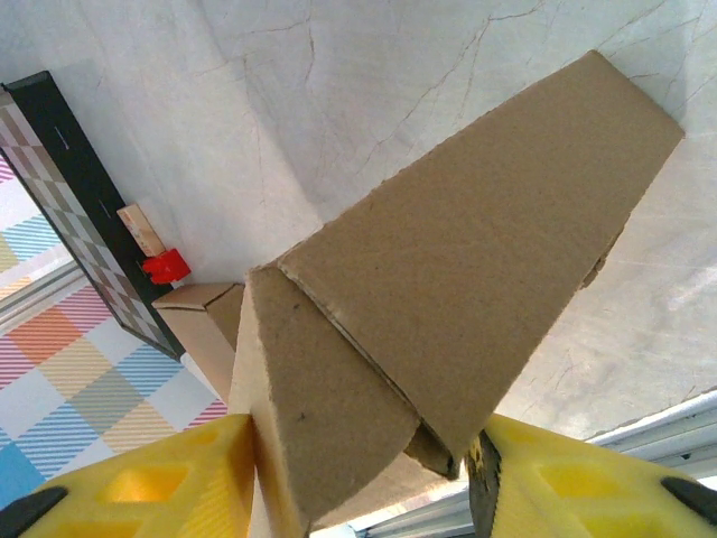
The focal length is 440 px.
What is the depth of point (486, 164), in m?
0.098
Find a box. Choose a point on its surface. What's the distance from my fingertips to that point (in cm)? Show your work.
Where the fingertips would meet: at (360, 436), depth ≈ 9.3 cm
Box: at (439, 280), depth ≈ 8.0 cm
Forward = object depth - fingertip depth = 8.0 - 9.3 = -1.3 cm
Right of the fingertips ≈ 1.4 cm
Down from the fingertips ≈ -3.3 cm
Distance = sqrt(forward^2 + right^2 + down^2) = sqrt((-1.3)^2 + 1.4^2 + (-3.3)^2) = 3.8 cm
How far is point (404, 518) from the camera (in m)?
0.513
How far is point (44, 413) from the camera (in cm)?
72.4
